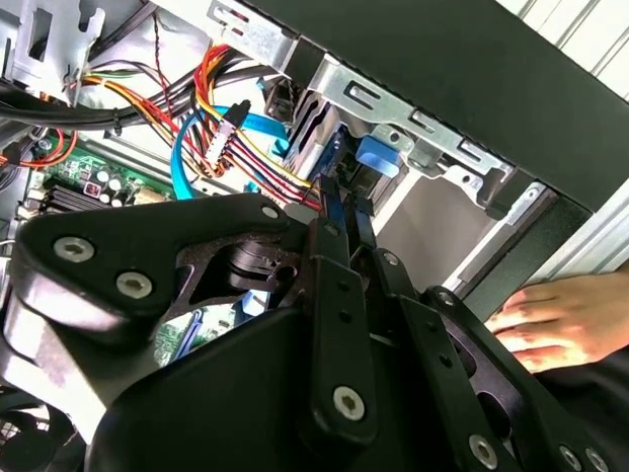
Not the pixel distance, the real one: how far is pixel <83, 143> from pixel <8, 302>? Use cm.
26.2 cm
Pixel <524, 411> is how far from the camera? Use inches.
3.5 in
